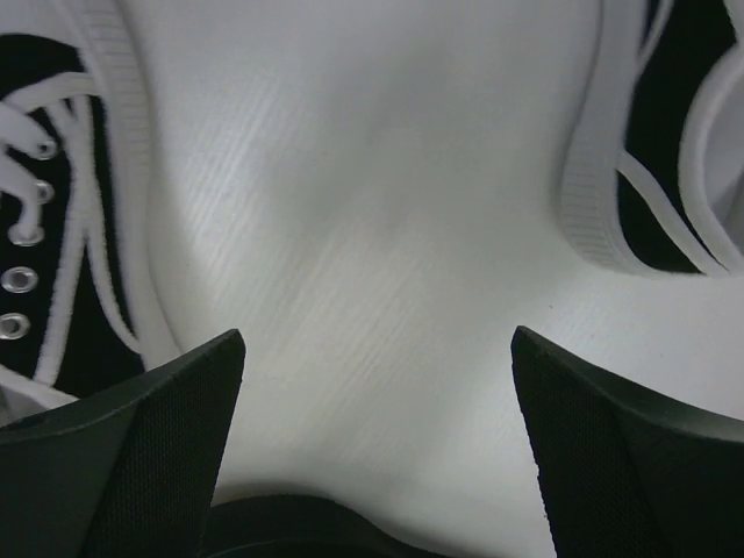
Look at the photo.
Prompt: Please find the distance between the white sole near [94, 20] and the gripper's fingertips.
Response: Estimated at 15.5 cm.

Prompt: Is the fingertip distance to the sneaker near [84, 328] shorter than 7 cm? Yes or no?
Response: No

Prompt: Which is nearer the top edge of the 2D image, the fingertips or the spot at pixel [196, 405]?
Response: The fingertips are closer to the top edge than the spot at pixel [196, 405].

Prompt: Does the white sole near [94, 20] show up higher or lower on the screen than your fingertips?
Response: The white sole near [94, 20] is higher in the photo.

